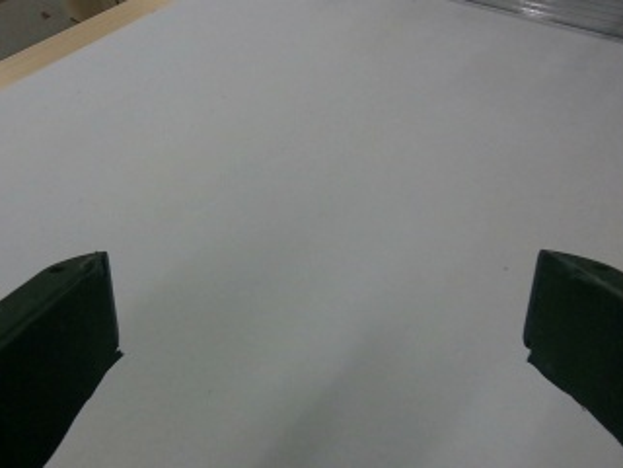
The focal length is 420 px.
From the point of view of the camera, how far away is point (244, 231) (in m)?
0.215

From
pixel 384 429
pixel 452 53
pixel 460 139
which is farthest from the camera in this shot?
pixel 452 53

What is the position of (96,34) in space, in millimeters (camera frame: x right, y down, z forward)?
(-206, -191, 391)

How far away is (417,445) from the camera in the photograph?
0.152 meters

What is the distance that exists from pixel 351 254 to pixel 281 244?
0.113 ft

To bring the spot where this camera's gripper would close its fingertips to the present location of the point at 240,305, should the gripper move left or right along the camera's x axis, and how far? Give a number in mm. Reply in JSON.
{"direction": "left", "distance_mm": 35}

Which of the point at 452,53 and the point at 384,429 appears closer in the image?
the point at 384,429

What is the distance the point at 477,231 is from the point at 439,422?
94mm

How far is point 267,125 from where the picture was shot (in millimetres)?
266

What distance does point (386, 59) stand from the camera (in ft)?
1.001

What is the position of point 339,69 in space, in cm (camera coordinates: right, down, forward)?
(1.9, -11.6, 30.0)

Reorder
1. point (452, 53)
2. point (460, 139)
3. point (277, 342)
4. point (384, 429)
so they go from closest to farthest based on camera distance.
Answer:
point (384, 429) → point (277, 342) → point (460, 139) → point (452, 53)

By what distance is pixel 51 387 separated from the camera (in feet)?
0.213

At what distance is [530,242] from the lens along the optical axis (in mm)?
204

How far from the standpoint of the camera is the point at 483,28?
0.324 meters

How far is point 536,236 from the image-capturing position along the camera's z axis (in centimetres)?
20.6

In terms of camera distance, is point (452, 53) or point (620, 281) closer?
point (620, 281)

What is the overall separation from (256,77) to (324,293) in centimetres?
18.3

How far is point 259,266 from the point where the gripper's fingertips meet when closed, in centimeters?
9.2

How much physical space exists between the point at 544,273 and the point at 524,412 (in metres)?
0.097

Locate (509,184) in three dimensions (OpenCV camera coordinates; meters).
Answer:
(0.103, -0.026, 0.226)

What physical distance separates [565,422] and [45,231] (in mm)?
253

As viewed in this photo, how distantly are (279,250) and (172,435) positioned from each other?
92 mm

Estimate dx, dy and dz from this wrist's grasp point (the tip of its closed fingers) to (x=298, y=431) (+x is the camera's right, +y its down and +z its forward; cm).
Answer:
(-0.8, 6.5, 4.2)

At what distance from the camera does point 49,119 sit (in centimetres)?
28.2

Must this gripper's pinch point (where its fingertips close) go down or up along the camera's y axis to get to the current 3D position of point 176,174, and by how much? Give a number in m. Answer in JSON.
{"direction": "up", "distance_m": 0.042}
